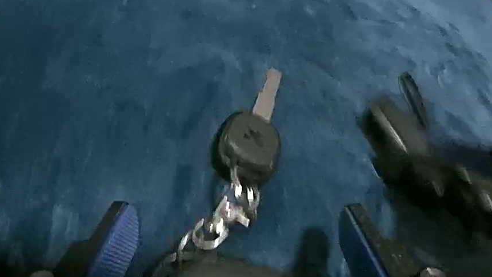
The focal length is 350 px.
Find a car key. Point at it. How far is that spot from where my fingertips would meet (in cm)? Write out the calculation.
Where the fingertips would meet: at (240, 210), depth ≈ 13.1 cm
Car key: at (248, 142), depth ≈ 13.3 cm
Ahead = object depth - fingertip depth = 13.3 - 13.1 = 0.2 cm
Right of the fingertips ≈ 0.3 cm
Down from the fingertips ≈ -2.6 cm
Straight-line distance = √(ahead² + right² + down²) = √(0.2² + 0.3² + (-2.6)²) = 2.6 cm
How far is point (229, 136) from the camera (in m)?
0.131
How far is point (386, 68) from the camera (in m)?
0.225
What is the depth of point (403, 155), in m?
0.155
